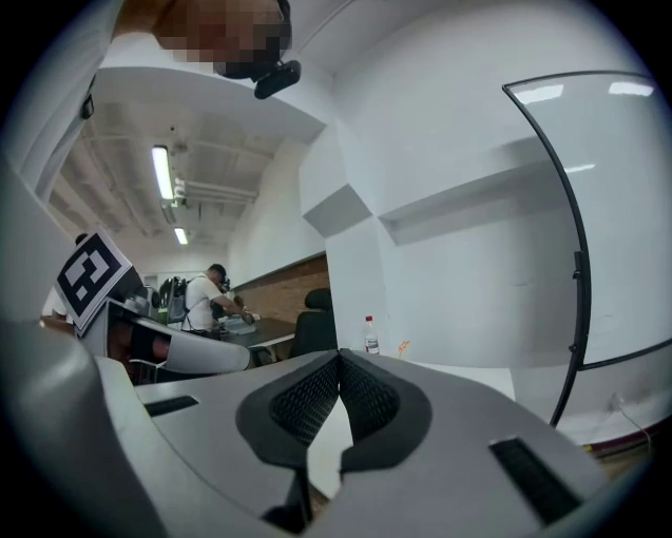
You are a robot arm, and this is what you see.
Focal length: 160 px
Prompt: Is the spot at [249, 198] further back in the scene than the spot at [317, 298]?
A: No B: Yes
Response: B

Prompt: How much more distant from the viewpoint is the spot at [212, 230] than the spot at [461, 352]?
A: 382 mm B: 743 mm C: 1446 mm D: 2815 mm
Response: D

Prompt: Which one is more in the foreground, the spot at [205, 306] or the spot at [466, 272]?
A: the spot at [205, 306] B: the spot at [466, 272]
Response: B

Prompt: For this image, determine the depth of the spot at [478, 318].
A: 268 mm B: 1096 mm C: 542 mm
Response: C

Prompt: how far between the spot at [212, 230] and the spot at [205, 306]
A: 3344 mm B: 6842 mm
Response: A

